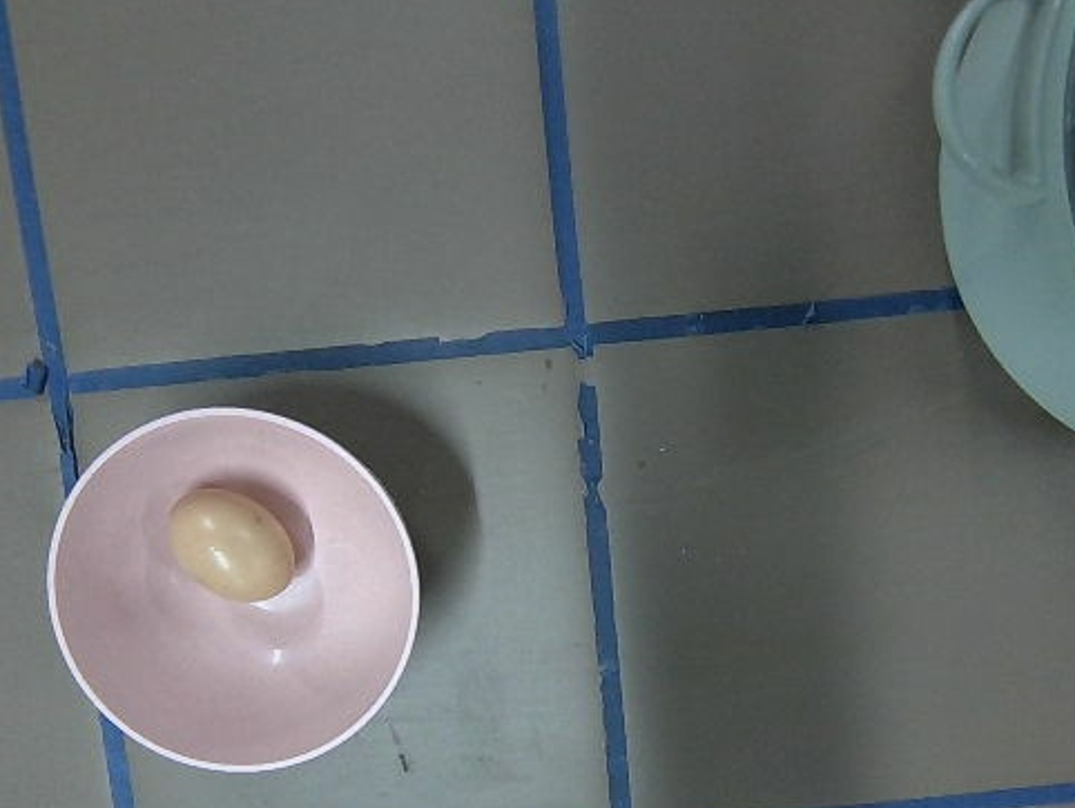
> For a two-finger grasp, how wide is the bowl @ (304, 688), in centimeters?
14.8 cm
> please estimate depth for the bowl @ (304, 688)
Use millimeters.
467 mm
